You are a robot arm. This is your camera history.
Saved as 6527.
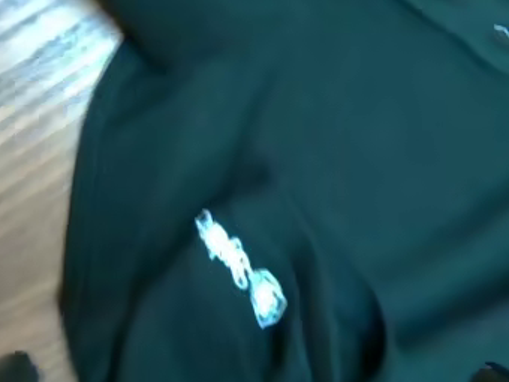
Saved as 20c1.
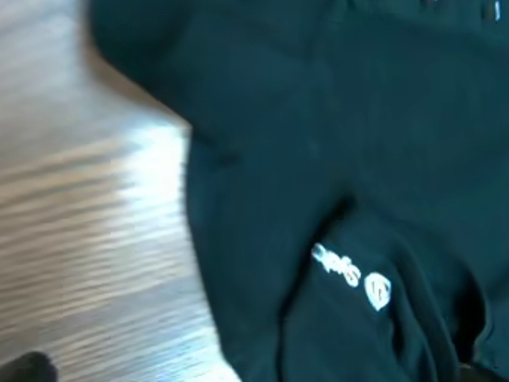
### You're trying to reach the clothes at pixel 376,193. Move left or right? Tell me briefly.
The answer is right.

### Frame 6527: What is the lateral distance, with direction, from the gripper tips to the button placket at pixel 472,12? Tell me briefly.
That's 10 cm to the right.

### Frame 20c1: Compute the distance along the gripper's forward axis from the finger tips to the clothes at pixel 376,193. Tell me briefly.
The clothes at pixel 376,193: 17 cm.

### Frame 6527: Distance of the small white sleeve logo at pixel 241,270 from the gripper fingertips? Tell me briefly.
Close to 10 cm.

